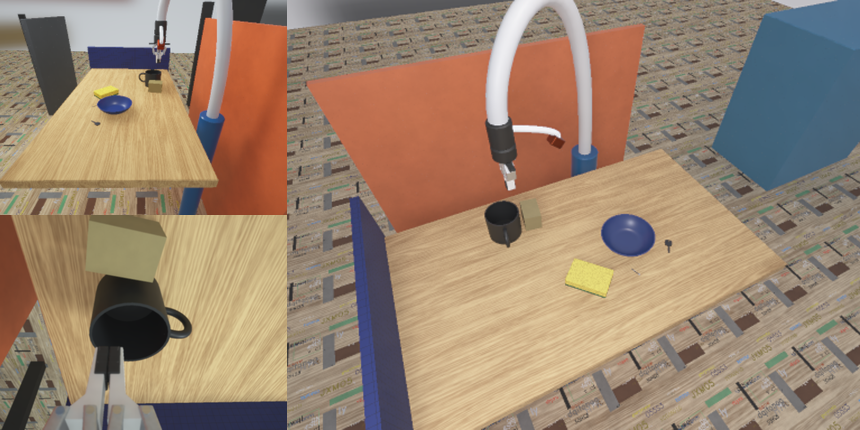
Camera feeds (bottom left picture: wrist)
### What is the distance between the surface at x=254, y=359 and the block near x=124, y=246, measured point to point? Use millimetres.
333 mm

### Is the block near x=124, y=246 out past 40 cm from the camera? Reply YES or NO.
NO

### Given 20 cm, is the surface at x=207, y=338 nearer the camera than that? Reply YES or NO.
NO

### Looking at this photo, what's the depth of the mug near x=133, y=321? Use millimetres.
295 mm

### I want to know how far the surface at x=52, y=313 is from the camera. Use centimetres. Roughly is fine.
28 cm

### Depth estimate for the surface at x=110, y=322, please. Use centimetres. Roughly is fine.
28 cm

